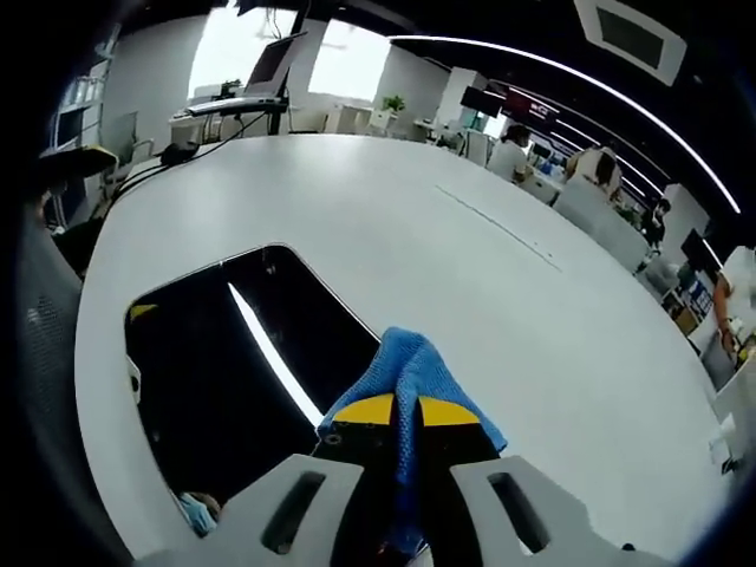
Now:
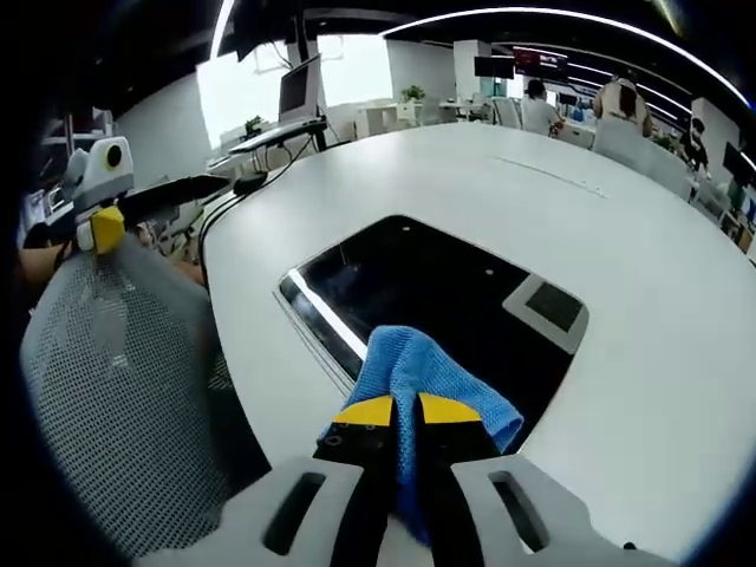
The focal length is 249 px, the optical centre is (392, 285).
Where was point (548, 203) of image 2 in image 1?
[487, 265]
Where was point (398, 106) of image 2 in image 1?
[374, 112]
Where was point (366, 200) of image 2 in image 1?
[268, 210]
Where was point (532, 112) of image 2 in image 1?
[502, 154]
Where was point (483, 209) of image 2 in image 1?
[400, 258]
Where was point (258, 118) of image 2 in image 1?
[237, 82]
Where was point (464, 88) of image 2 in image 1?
[445, 112]
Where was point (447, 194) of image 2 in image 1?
[364, 225]
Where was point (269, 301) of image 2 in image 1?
[120, 326]
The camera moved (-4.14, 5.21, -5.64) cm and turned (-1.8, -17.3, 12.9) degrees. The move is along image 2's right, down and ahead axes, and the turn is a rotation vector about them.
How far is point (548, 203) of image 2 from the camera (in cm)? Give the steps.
Same point in image 1: (487, 265)
Lens distortion: too large to triangulate
Depth ≈ 29.2 cm
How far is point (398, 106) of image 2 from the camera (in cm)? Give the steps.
Same point in image 1: (374, 112)
Lens distortion: too large to triangulate
Depth ≈ 320.8 cm
